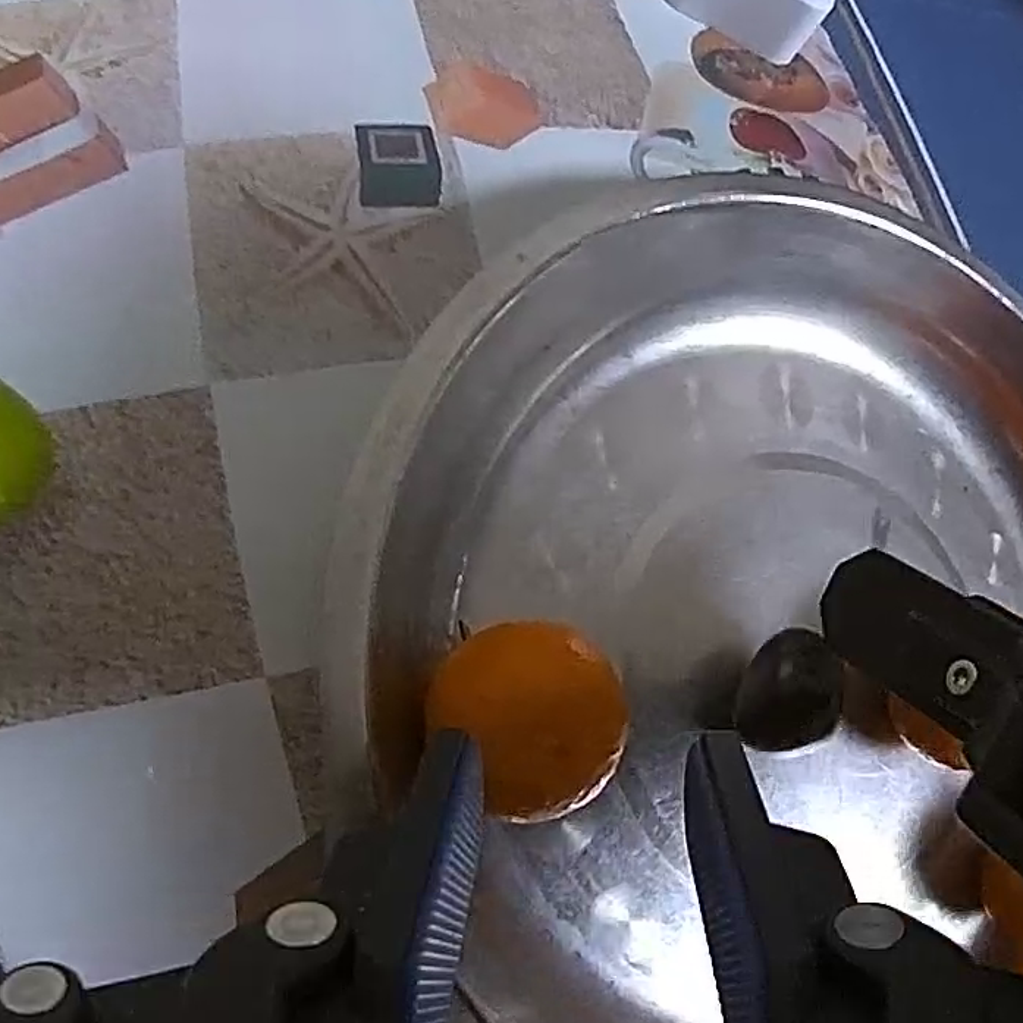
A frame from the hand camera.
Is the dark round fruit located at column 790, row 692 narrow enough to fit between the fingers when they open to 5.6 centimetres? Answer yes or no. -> Yes
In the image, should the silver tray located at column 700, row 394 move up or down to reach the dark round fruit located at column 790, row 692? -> Down
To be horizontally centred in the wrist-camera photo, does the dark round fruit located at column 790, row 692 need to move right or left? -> Left
